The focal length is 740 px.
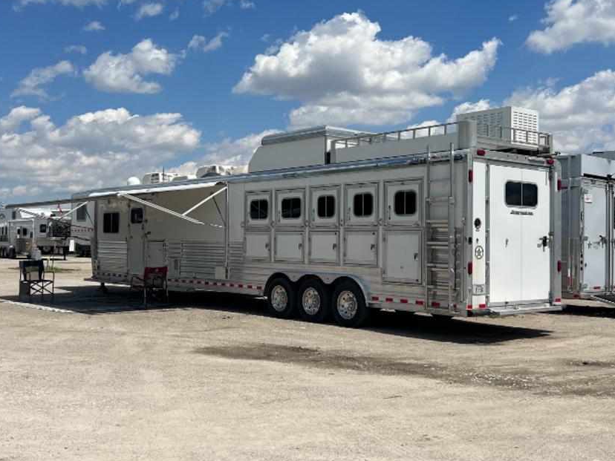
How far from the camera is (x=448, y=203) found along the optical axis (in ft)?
37.4

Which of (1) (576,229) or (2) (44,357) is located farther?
(1) (576,229)

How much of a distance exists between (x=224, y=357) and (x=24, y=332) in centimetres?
414

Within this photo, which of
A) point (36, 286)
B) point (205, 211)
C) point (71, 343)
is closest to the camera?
point (71, 343)

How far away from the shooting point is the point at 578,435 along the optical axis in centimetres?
619

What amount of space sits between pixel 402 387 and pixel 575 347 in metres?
4.45

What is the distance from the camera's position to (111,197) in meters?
14.8

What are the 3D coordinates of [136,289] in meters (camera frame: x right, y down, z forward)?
(-4.47, 1.53, 19.28)

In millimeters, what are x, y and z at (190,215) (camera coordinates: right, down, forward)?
(-2649, -337, 16697)

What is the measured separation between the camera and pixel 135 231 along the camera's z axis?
59.9 ft

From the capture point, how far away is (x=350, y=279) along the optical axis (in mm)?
12951

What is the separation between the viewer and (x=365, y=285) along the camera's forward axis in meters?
12.7

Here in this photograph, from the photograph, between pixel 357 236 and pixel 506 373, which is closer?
pixel 506 373

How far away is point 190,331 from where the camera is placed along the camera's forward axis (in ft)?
41.6

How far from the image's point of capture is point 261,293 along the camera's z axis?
48.8ft

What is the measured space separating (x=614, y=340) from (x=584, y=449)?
276 inches

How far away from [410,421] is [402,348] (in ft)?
14.1

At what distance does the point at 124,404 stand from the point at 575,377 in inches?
205

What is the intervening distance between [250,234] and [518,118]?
18.8 ft

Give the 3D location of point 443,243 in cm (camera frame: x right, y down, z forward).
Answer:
(211, 21, 1145)

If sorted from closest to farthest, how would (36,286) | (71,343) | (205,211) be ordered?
(71,343) < (205,211) < (36,286)

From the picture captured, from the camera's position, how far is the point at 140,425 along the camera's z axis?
20.9 ft

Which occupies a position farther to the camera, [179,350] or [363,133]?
[363,133]
